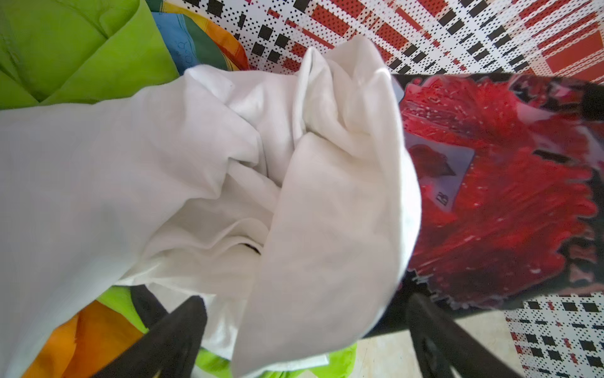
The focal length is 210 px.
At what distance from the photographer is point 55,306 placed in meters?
0.118

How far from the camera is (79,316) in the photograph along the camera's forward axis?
16.7cm

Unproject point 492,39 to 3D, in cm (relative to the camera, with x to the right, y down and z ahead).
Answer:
(35.0, -25.8, 39.6)

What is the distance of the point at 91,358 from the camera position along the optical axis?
0.521ft

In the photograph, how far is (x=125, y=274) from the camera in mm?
139

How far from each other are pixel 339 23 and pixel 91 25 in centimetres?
32.0

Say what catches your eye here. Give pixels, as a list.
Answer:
- white cloth (195, 164)

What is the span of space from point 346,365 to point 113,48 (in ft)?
1.319

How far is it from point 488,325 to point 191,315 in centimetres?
73.9

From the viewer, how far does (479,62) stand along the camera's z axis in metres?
0.442

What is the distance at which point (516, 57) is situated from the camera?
1.422 feet

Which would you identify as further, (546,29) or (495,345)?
(495,345)

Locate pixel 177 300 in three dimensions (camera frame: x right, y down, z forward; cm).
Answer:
(-11.4, 9.5, 18.8)

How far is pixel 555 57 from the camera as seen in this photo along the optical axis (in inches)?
17.21

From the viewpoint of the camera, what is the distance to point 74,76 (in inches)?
7.43

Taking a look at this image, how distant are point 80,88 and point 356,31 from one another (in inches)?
14.86

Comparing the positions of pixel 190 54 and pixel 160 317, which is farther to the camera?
pixel 190 54

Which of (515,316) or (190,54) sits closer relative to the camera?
(190,54)
